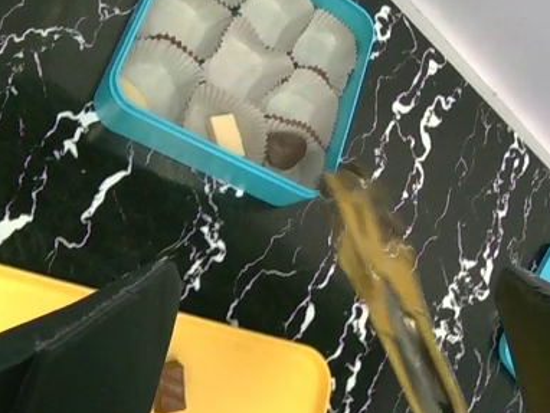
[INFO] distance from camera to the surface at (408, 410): 0.531m
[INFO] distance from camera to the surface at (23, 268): 0.397m
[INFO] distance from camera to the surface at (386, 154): 0.560m
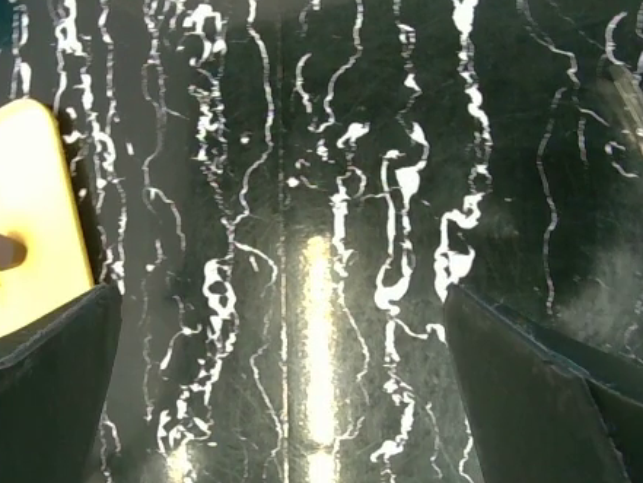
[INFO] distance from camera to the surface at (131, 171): 0.444m
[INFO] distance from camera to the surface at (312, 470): 0.401m
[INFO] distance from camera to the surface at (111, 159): 0.450m
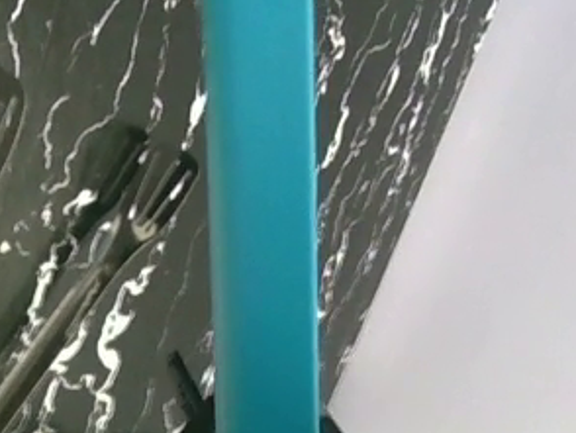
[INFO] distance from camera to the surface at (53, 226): 0.439m
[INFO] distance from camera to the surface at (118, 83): 0.438m
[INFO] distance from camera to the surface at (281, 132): 0.087m
